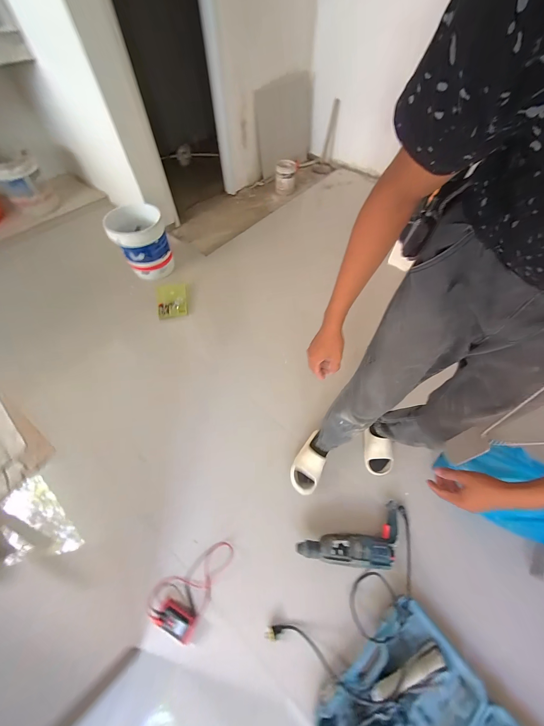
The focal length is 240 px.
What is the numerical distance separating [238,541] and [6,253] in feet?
7.54

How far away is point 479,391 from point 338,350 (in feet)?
1.00

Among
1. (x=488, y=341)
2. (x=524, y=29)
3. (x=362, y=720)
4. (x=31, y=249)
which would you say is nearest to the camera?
(x=524, y=29)

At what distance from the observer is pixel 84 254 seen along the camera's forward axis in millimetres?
1741

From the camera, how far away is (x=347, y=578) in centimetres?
83.2

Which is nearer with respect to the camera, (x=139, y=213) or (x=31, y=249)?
(x=139, y=213)

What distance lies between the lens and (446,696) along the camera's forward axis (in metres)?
0.70

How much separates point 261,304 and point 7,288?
62.80 inches

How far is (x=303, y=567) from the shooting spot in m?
0.85

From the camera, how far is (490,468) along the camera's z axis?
0.84 m

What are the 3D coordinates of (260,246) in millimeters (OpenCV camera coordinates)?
(-92, -944, 1965)

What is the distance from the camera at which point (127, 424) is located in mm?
909

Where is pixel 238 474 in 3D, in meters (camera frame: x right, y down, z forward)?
(-0.138, 0.462, 1.008)

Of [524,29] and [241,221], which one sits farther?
[241,221]

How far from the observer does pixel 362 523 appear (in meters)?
0.95

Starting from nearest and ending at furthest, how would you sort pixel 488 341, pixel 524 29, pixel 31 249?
1. pixel 524 29
2. pixel 488 341
3. pixel 31 249

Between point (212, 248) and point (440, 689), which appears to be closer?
point (440, 689)

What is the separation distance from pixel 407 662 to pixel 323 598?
264 millimetres

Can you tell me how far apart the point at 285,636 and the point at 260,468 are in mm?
501

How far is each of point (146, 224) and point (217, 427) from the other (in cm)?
130.1

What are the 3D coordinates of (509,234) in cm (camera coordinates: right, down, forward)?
(32.1, -17.3, 32.8)

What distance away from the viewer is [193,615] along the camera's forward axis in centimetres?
74.9

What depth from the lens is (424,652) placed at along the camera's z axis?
735mm
